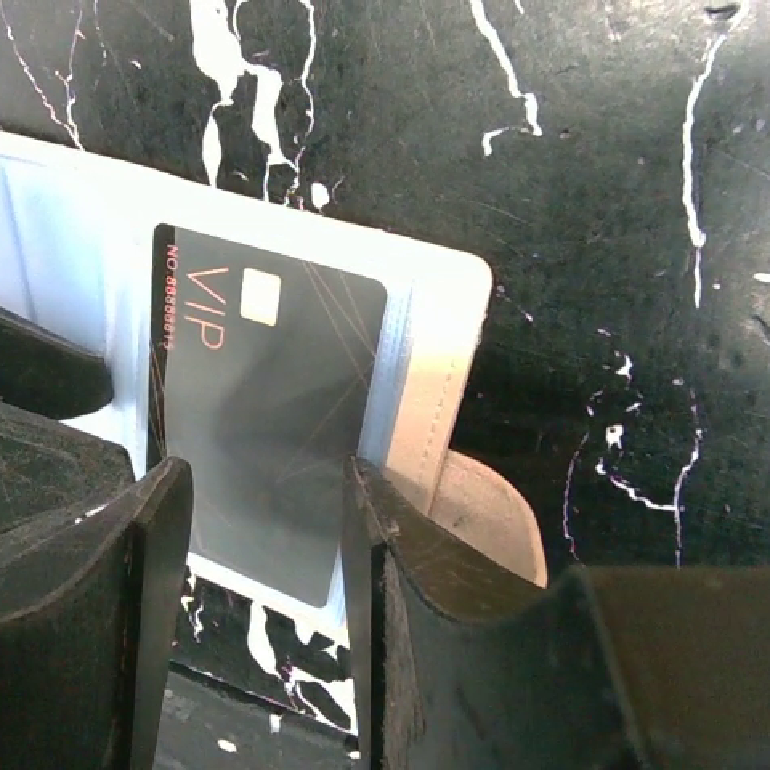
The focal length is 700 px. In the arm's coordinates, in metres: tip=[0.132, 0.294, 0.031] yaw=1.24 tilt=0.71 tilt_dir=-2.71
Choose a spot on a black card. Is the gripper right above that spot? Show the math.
Black card: at (265, 320)
Going straight down, the gripper lands at: (291, 451)
Error right in the image ≈ -0.006 m
Error up in the image ≈ 0.031 m
Image right, in the arm's axes = (cos(yaw), sin(yaw)) = (cos(1.24), sin(1.24)) = (0.325, 0.946)
Image up, in the arm's axes = (-sin(yaw), cos(yaw)) = (-0.946, 0.325)
Move = error right × image right + error up × image up = -0.006 × (0.325, 0.946) + 0.031 × (-0.946, 0.325) = (-0.031, 0.004) m
New position = tip + move = (0.132, 0.294) + (-0.031, 0.004) = (0.101, 0.298) m
Distance to move = √((-0.031)² + 0.004²) = 0.031 m
Lined up (within 0.02 m)? 0.031 ≥ 0.02, so no
